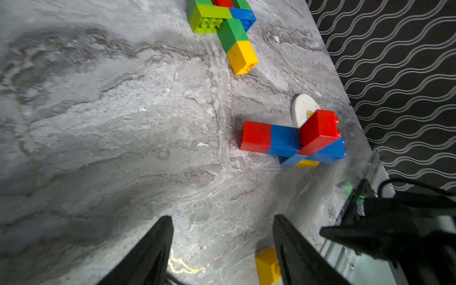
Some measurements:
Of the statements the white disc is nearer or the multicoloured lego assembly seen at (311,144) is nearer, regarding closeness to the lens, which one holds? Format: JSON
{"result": "the multicoloured lego assembly is nearer"}

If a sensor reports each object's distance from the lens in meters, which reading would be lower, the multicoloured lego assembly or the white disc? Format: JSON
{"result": "the multicoloured lego assembly"}

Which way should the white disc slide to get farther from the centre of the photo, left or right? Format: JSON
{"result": "right"}

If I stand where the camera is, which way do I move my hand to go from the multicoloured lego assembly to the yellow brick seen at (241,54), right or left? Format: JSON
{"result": "left"}

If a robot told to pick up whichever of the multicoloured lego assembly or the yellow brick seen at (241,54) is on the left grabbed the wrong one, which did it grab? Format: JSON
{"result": "the multicoloured lego assembly"}

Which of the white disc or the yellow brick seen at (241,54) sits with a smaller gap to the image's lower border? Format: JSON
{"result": "the white disc"}

